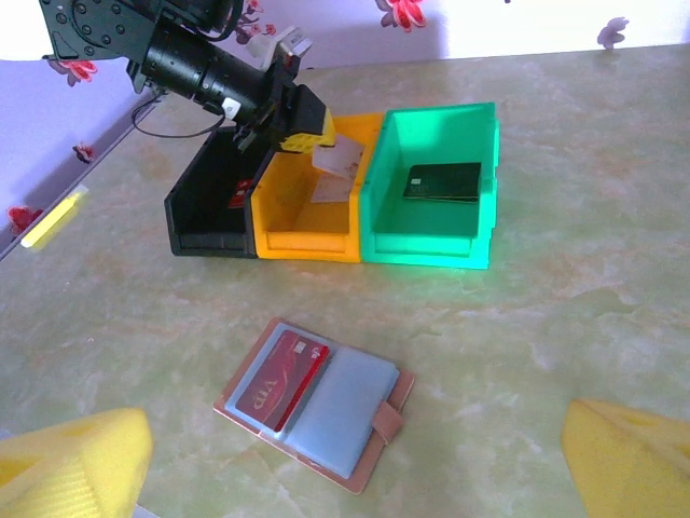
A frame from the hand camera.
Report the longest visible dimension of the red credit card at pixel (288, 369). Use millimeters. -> About 84 millimeters.
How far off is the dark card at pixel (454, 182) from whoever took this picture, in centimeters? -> Depth: 48.4 centimeters.
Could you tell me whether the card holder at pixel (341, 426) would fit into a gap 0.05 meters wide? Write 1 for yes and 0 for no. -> 0
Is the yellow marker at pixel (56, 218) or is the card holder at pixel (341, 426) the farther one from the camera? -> The more distant is the yellow marker.
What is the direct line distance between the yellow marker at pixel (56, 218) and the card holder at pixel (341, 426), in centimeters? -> My estimate is 61.5 centimeters.
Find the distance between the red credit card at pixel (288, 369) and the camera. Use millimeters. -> About 386 millimeters from the camera.
